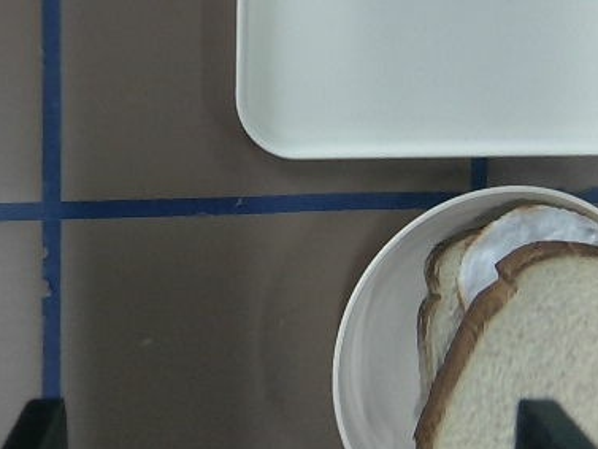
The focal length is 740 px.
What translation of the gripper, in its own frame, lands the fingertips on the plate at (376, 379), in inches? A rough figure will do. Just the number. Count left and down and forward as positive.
(-3, 4, 10)
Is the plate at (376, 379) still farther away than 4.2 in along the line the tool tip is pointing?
Yes
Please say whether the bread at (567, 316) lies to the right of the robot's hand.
Yes
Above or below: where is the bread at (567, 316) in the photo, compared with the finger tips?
Above
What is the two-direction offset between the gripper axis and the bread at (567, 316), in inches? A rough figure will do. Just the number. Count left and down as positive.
(-6, 2)
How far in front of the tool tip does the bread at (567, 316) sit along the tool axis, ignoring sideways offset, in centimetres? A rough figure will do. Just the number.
22
